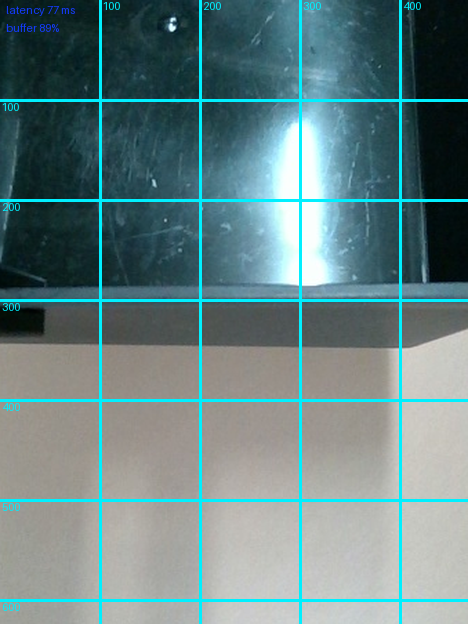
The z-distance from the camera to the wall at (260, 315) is one hundred thirty-seven millimetres.
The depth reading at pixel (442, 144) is two hundred thirteen millimetres.
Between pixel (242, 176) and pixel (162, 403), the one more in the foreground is pixel (242, 176).
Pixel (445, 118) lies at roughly two hundred eleven millimetres from the camera.
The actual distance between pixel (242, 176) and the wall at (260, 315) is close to one hundred seventeen millimetres.
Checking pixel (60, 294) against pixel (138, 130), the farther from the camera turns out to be pixel (138, 130).
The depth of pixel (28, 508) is two hundred seventy millimetres.
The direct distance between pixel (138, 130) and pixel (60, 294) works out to one hundred forty-three millimetres.
